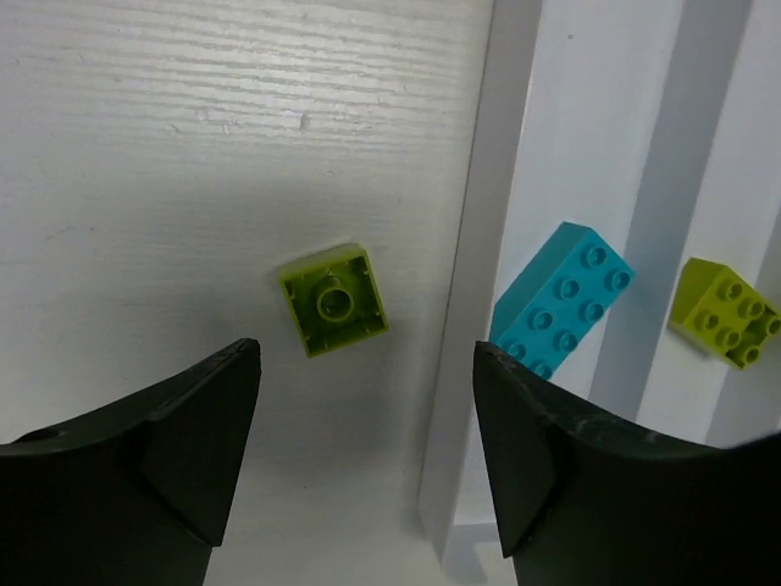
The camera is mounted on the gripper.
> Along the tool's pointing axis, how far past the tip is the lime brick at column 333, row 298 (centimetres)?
Approximately 2.8 cm.
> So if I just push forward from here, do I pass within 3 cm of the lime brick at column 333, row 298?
Yes.
